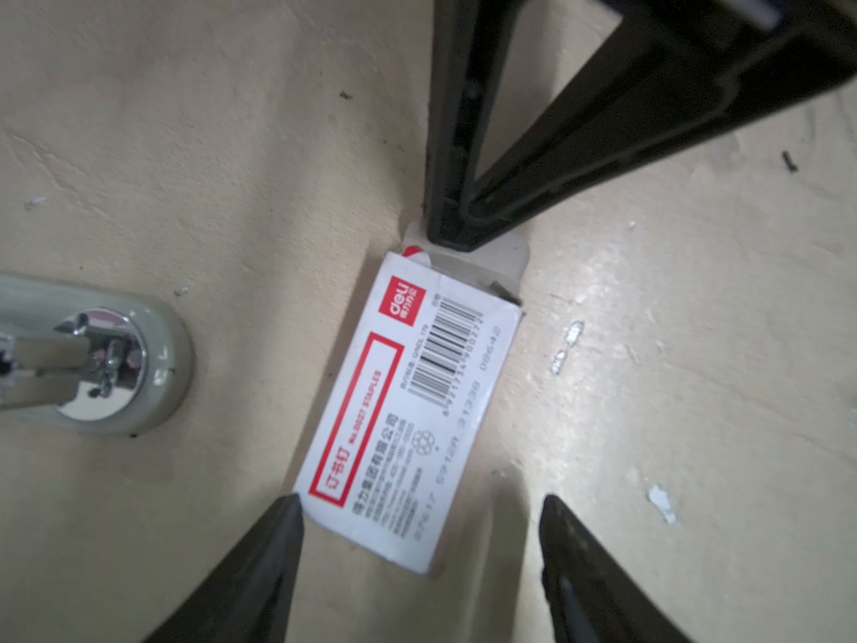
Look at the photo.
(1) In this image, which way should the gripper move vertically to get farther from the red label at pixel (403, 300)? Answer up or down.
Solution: Down
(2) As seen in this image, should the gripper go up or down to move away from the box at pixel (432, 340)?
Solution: Down
